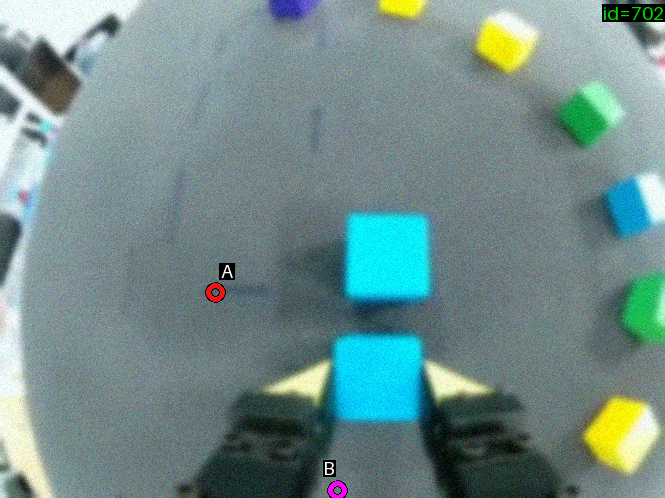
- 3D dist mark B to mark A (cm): 11.5
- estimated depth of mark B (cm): 11.4
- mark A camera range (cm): 14.6
